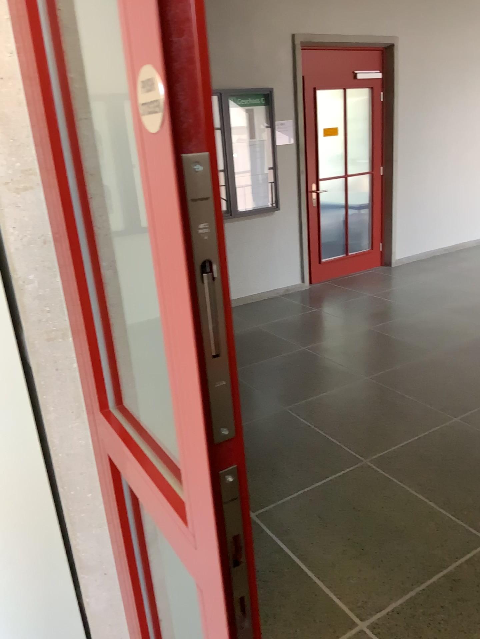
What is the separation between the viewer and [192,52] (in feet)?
1.54

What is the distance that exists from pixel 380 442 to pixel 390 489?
0.40 m

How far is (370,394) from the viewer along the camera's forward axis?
3.32 m

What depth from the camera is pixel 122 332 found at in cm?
114

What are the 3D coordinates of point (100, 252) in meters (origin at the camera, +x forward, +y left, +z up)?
(1.06, 0.28, 0.12)

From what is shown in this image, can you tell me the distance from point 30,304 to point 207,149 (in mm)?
720

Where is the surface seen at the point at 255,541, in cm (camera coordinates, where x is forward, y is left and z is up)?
(219, -7, -95)

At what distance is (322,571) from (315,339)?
7.93 feet

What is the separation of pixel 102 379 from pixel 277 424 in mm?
2166

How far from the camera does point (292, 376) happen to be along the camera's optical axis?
144 inches

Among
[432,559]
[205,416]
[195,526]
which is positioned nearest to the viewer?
[205,416]

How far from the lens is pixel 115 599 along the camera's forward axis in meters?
1.34

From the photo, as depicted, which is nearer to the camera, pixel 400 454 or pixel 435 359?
pixel 400 454

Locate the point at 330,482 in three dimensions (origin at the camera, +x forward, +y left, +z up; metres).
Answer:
(2.53, -0.43, -0.81)

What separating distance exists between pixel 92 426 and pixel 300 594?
1.30 metres

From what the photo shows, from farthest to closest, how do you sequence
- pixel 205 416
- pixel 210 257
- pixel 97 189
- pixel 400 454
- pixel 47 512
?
pixel 400 454, pixel 47 512, pixel 97 189, pixel 205 416, pixel 210 257

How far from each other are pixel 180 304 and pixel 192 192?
0.12 metres

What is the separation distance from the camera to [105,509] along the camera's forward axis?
3.90ft

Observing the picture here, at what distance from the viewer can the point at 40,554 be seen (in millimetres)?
1353

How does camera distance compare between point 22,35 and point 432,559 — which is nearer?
point 22,35

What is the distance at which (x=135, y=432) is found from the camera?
0.97 metres

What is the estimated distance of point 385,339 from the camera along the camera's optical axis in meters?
4.18
